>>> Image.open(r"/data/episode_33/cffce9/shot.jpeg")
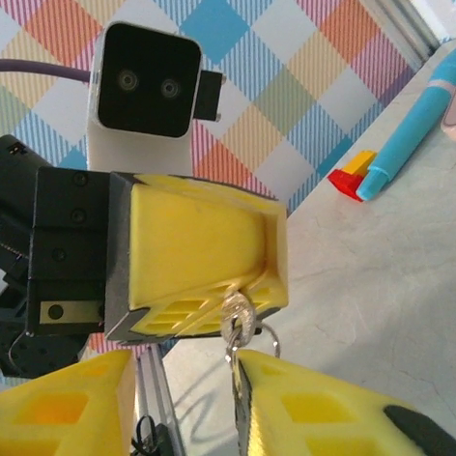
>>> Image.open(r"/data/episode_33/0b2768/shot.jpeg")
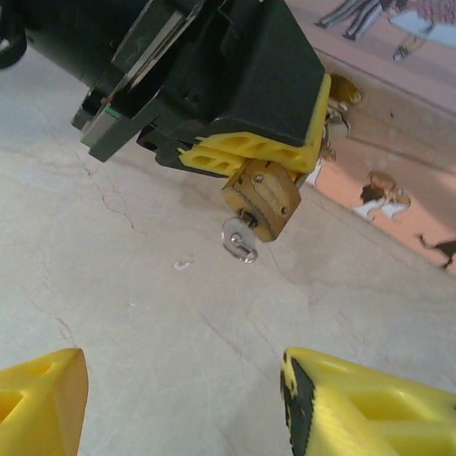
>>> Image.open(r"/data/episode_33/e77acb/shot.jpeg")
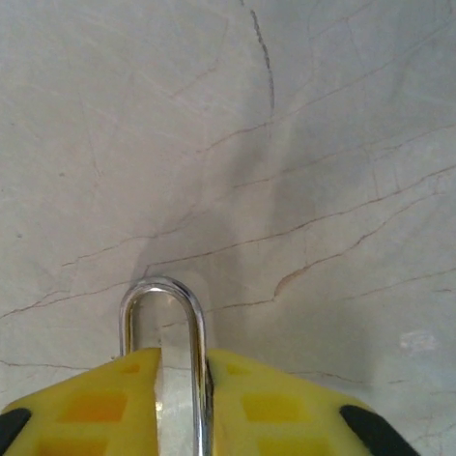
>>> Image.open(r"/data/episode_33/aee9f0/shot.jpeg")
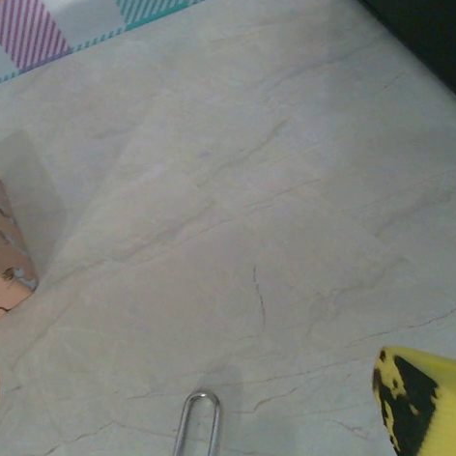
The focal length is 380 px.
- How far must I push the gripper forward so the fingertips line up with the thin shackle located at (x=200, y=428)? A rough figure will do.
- 8 cm
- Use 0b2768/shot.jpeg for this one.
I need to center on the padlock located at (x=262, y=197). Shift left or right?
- right
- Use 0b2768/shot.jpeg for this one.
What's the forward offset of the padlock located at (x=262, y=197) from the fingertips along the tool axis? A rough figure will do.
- 7 cm
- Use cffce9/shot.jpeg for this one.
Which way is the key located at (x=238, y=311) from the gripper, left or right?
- right
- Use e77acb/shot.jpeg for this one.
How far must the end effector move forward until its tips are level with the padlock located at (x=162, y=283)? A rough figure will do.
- 2 cm
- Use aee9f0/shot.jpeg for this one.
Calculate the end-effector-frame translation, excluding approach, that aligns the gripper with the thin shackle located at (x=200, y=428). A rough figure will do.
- right 1 cm / down 13 cm
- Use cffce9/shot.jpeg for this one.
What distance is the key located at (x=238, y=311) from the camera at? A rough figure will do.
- 10 cm
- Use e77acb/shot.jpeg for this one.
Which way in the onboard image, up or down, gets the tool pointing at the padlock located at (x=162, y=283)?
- up
